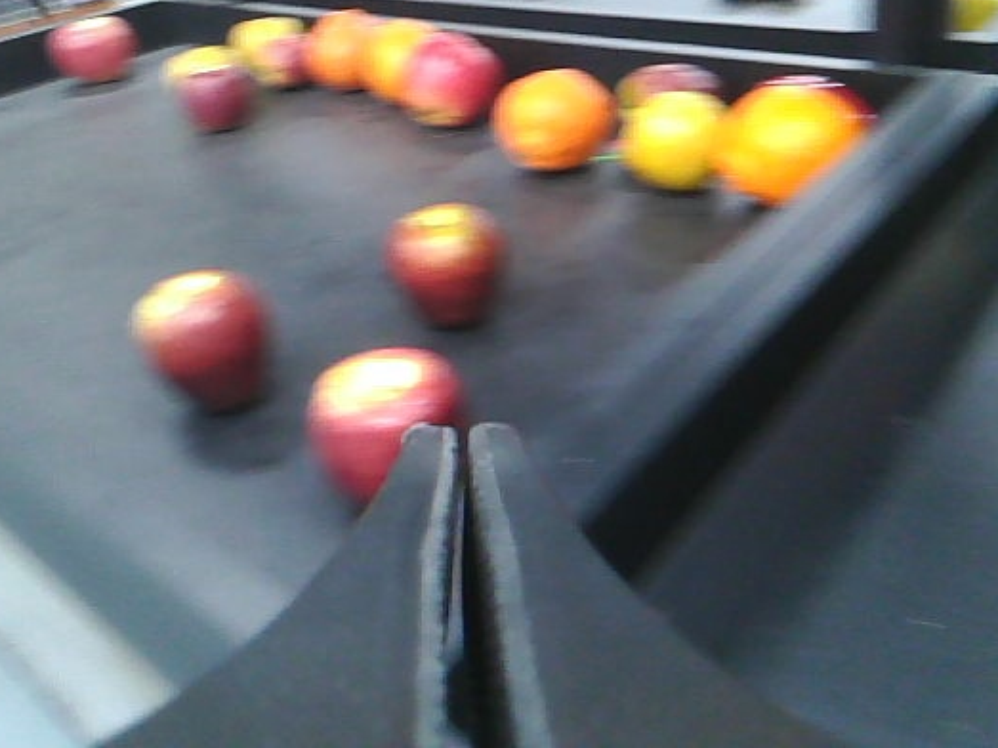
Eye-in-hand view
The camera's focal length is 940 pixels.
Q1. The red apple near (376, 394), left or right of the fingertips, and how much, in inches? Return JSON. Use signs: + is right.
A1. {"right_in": -1.4}

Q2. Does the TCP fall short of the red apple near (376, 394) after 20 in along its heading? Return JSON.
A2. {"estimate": false}

